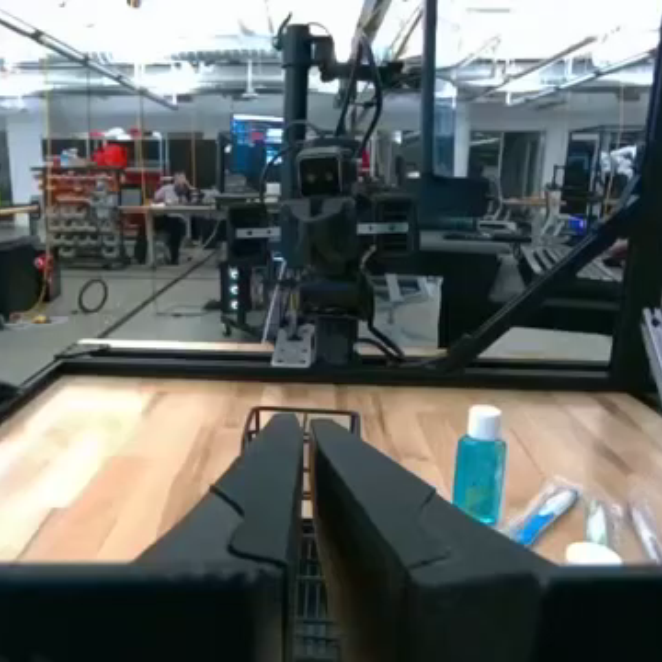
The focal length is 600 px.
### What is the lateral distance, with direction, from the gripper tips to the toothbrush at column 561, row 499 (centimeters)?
22.8 right

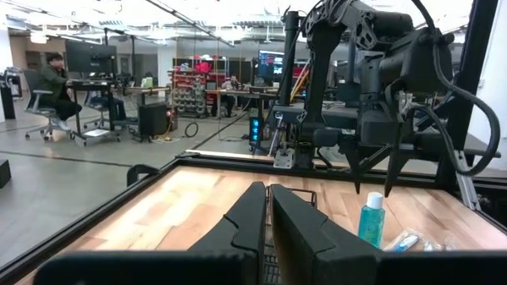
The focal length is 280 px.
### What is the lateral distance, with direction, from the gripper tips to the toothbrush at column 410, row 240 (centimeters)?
25.4 right

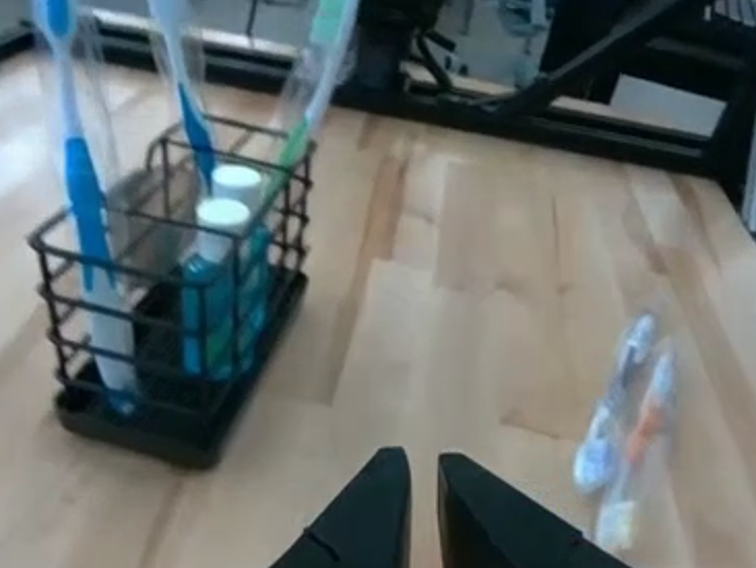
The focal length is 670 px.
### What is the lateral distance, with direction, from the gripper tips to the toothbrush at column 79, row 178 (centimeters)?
12.1 left

